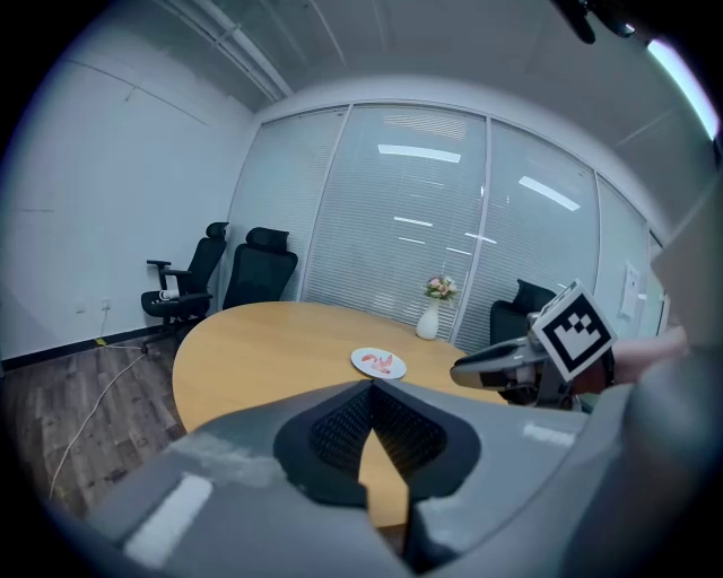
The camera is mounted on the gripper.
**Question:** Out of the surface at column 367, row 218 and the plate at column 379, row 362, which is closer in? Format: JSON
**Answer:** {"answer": "plate at column 379, row 362"}

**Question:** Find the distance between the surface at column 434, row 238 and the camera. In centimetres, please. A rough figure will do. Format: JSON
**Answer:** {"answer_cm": 94}

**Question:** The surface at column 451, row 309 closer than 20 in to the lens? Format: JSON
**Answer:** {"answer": false}

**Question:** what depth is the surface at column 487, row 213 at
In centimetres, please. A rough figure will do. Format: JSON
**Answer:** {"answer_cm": 85}

